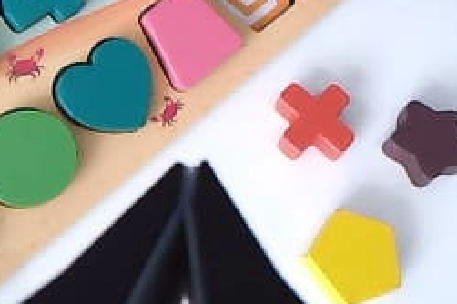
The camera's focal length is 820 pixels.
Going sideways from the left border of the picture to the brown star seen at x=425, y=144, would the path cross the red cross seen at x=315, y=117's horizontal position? yes
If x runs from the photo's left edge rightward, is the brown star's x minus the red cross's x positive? yes
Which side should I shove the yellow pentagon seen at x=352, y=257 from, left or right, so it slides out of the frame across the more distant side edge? right
